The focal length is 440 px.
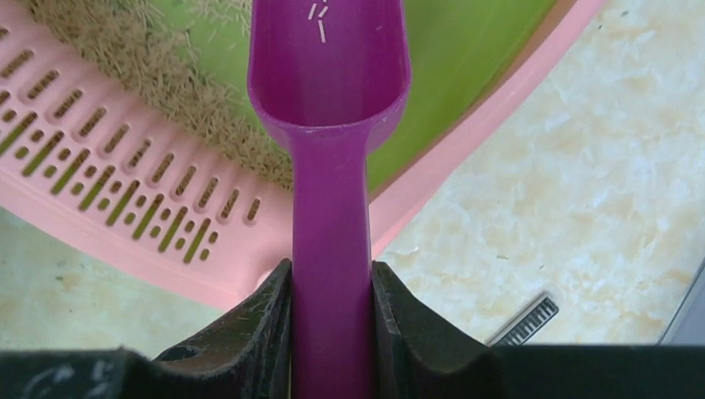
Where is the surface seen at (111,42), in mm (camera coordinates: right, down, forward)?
(-145, -94, 260)

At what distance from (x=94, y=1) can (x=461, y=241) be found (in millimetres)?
303

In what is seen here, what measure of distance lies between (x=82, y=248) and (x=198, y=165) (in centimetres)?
7.1

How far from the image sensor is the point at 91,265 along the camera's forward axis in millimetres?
302

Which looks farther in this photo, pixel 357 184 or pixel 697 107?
pixel 697 107

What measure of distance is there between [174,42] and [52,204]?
13.0 centimetres

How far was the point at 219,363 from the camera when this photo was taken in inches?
2.47

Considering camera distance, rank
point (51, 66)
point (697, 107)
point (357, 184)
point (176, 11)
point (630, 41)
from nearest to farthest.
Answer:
point (357, 184) < point (51, 66) < point (176, 11) < point (630, 41) < point (697, 107)

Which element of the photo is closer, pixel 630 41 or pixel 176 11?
pixel 176 11

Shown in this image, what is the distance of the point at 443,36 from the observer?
0.998ft

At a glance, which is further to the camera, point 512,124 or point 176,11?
point 512,124

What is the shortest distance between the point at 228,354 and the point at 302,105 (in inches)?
4.49

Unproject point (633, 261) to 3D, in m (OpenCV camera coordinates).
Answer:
(0.259, 0.058, 0.398)

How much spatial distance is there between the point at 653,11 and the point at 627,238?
0.19 meters

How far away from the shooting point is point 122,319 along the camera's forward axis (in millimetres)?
315

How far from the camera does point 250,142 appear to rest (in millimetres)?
295

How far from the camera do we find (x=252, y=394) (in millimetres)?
65

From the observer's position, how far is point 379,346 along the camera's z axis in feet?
0.34

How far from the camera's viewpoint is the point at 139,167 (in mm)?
206

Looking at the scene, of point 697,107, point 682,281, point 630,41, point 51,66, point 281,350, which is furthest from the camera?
point 682,281

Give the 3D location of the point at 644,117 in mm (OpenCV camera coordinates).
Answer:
(245, -69, 364)

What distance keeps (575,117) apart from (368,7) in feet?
0.83

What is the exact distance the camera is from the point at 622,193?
1.240 feet
